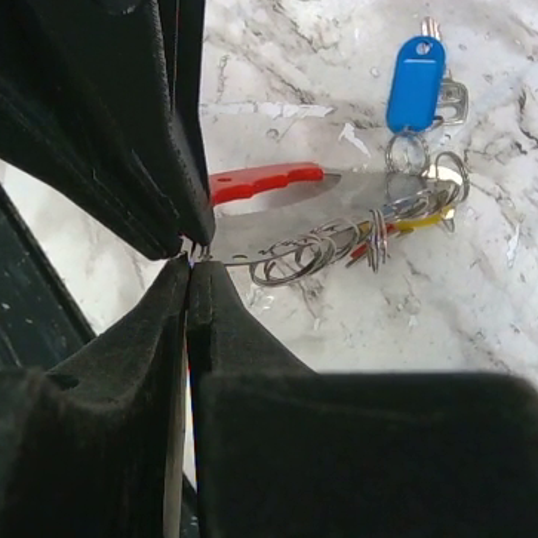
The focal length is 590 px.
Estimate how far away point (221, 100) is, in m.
0.31
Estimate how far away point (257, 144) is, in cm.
30.1
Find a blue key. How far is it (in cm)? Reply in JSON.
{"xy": [420, 62], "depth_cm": 26.0}
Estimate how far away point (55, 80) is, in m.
0.10
